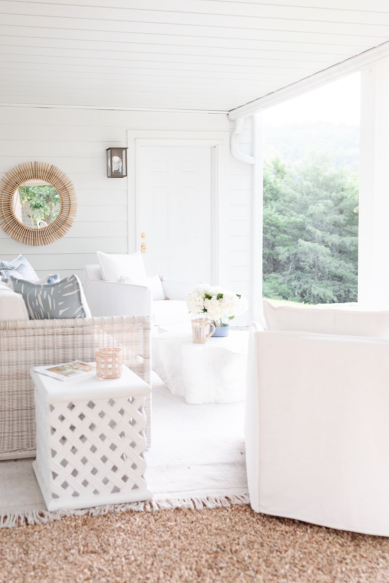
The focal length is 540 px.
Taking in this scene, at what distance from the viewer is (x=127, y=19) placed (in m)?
3.37

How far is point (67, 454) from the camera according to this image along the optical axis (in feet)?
7.05

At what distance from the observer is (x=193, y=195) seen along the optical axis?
6.42 meters

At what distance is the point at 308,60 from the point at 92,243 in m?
3.02

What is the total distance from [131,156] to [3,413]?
13.3 feet

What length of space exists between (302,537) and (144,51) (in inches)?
135

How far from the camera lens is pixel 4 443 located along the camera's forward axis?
103 inches

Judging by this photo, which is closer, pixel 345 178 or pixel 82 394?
pixel 82 394

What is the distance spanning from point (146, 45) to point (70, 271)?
2.86 metres

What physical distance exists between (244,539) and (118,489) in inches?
22.5

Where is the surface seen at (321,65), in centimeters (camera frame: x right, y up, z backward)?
(102, 181, -436)

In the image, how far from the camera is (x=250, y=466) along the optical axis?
2.18 m

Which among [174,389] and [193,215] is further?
[193,215]

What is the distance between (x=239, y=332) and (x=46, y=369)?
6.09 feet

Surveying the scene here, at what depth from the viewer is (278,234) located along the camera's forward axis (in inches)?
480

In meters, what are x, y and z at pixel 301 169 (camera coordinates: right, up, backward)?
(2.45, 2.79, -12.44)

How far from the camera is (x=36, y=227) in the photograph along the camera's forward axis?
19.2ft

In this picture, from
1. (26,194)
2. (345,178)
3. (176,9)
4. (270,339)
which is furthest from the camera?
(345,178)

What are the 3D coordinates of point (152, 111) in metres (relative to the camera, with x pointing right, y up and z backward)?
(-0.46, 2.01, -6.07)

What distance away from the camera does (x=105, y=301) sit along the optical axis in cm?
487

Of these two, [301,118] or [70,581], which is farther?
[301,118]

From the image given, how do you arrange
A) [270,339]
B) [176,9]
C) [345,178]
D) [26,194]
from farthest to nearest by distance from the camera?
[345,178] > [26,194] > [176,9] > [270,339]

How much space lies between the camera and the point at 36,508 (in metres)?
2.17
